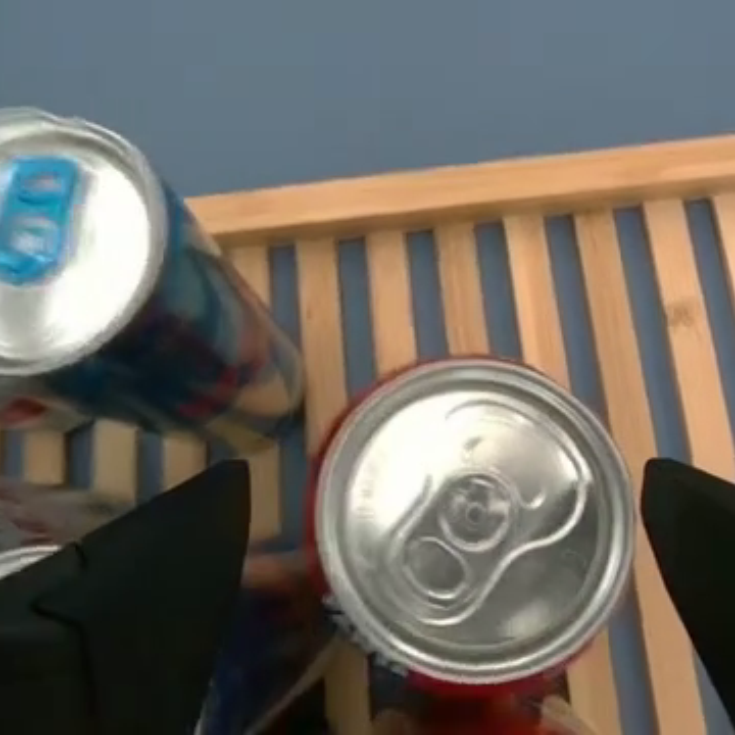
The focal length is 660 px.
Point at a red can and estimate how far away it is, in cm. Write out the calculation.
Location: (472, 519)
Endpoints: (447, 359), (502, 685)
Span in the image = sqrt((502 - 447)^2 + (685 - 359)^2) = 331 px
Physical span: about 6.2 cm
Distance = focal length * physical span / span in the image = 660 * 6.2 / 331 = 12.4 cm
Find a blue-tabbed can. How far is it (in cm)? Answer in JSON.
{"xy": [33, 243], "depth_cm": 11.7}
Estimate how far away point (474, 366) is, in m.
0.13
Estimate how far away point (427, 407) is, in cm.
13.4
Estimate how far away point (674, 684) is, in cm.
22.3
